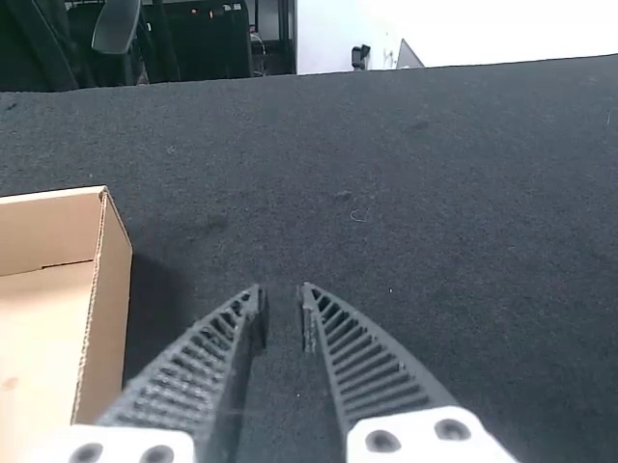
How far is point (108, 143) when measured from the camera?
1.067 feet

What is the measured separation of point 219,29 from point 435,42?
0.648 metres

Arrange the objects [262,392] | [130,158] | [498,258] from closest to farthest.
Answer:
[262,392], [498,258], [130,158]

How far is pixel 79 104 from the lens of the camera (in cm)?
36.0

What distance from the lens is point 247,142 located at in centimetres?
32.5

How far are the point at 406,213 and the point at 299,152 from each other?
3.55 inches

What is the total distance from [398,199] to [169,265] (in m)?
0.147

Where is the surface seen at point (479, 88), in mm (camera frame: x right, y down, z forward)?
(147, -116, 369)

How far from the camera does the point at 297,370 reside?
20.7 centimetres

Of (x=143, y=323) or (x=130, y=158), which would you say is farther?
(x=130, y=158)

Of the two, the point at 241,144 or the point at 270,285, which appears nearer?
the point at 270,285

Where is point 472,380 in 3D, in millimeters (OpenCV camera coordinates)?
(78, 71, 203)

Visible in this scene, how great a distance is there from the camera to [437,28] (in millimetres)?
1052

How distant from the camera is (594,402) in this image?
7.71 inches

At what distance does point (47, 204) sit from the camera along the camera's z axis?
226mm

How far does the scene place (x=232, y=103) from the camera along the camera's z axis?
1.173 ft

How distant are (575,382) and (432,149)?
0.174 m
